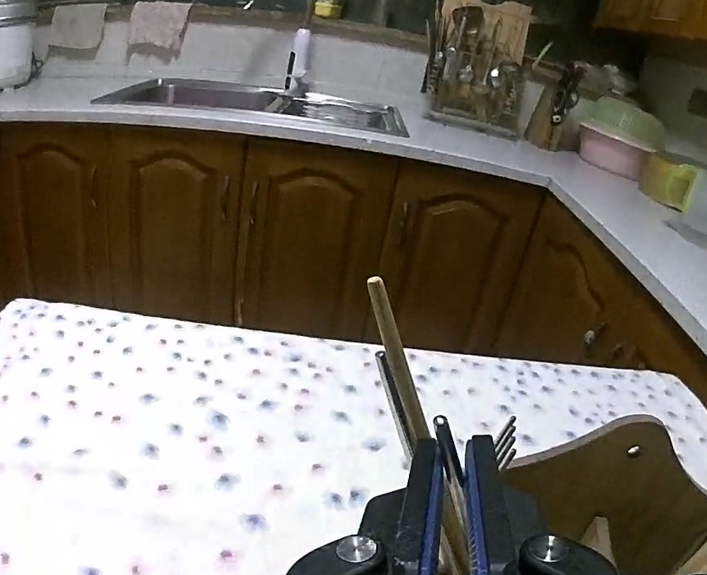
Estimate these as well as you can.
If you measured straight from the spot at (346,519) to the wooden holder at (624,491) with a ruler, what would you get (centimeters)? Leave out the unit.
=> 19.9
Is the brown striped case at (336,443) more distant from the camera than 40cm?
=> Brown striped case not visible
